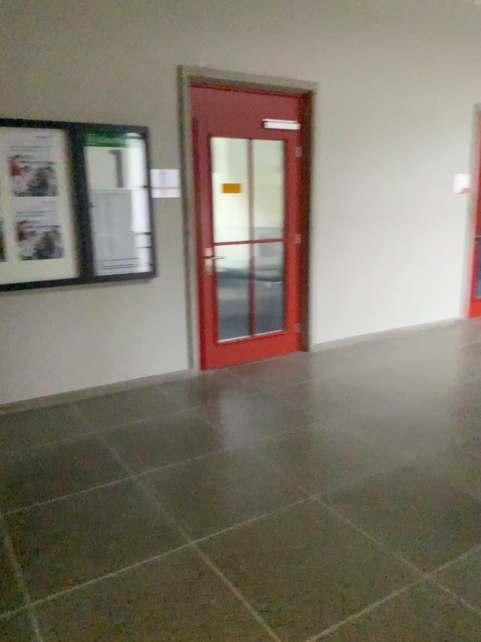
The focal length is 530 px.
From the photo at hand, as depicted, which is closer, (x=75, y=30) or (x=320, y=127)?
(x=75, y=30)

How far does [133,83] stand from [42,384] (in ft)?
7.54

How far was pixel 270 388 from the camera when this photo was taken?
13.7 feet

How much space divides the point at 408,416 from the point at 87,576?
2.33 m

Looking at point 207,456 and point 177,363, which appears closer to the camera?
point 207,456

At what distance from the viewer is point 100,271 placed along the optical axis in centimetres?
400

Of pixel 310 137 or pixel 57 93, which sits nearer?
pixel 57 93

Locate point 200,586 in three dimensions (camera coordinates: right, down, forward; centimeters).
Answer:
(-15, 105, 204)

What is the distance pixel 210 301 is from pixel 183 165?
1.12m

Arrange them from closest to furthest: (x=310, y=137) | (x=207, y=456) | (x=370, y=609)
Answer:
(x=370, y=609) → (x=207, y=456) → (x=310, y=137)

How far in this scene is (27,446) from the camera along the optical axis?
3.24 m

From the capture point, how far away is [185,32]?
4.03 meters

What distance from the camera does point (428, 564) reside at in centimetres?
215

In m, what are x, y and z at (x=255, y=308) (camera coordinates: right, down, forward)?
(0.15, -0.05, 4.95)

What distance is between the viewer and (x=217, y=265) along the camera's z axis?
4.90m

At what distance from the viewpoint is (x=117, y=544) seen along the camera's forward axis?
2297mm

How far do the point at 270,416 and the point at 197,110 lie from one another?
2.45m

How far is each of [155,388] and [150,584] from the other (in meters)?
2.21

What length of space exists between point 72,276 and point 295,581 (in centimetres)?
268

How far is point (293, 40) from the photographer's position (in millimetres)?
4496

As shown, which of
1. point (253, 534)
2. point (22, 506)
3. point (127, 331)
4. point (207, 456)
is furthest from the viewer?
point (127, 331)

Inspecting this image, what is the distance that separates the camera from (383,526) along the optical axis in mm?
2400

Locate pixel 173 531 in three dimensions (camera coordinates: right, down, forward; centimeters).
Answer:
(-30, 97, 238)
